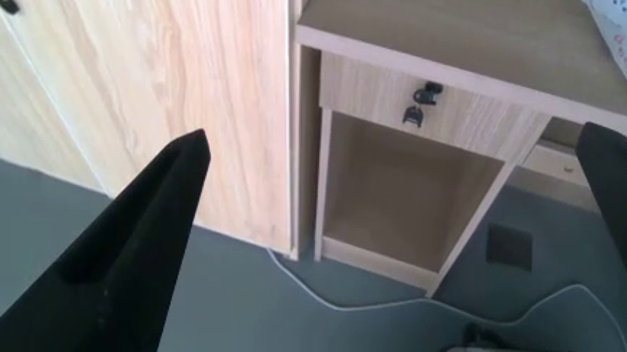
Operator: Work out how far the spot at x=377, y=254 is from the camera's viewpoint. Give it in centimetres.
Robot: 101.7
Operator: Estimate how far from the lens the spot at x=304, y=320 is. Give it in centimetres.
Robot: 106.3
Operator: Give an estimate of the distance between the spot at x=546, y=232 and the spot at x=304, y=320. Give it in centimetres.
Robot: 64.4
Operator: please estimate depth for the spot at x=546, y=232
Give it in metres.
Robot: 1.175
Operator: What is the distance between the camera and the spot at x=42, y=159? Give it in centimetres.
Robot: 107.9
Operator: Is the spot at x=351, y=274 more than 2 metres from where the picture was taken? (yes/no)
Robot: No
